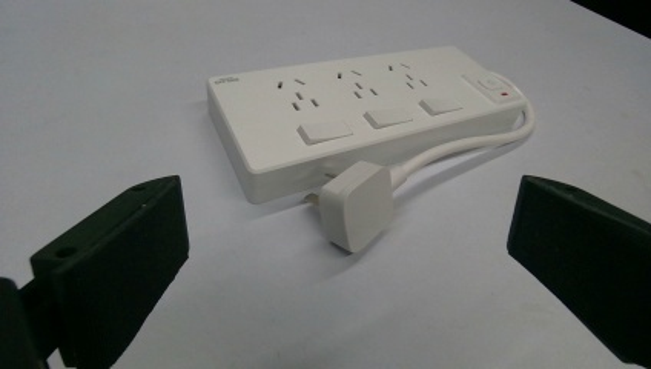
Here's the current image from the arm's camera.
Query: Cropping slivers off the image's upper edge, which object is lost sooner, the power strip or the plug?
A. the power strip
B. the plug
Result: A.
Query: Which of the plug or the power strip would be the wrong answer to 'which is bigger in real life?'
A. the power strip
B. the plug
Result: B.
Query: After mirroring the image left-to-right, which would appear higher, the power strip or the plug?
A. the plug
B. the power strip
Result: B.
